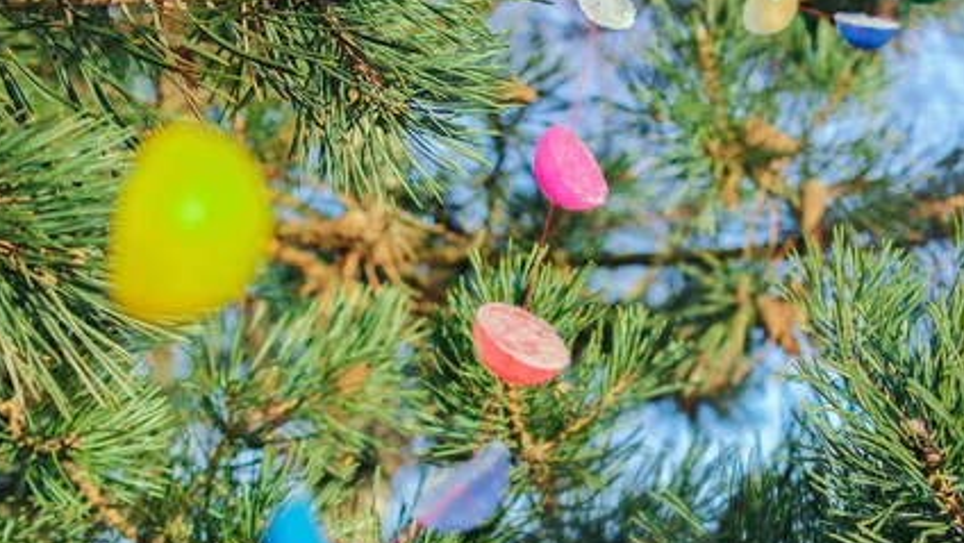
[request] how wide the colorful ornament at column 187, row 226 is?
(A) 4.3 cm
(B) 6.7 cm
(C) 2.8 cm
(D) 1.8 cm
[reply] (A) 4.3 cm
